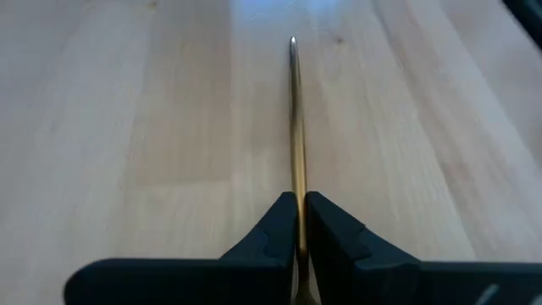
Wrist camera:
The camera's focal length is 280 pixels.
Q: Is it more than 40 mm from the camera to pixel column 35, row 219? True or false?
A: true
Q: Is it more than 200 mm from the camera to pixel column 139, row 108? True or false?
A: false
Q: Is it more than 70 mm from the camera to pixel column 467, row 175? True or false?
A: true
